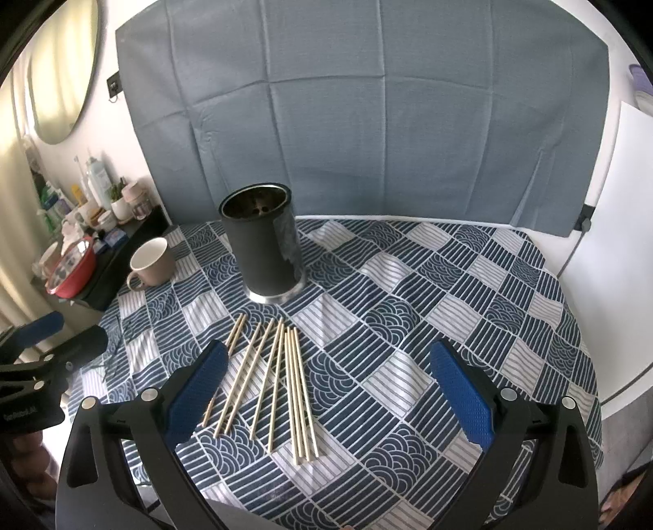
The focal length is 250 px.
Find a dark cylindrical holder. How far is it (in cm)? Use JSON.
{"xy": [275, 262], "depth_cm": 36.5}
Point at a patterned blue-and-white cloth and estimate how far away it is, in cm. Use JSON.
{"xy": [391, 288], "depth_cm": 41.8}
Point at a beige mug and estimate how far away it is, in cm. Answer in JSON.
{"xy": [155, 266], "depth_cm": 41.7}
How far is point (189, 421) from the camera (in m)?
0.07
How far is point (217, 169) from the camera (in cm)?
50.4
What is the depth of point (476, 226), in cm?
50.6
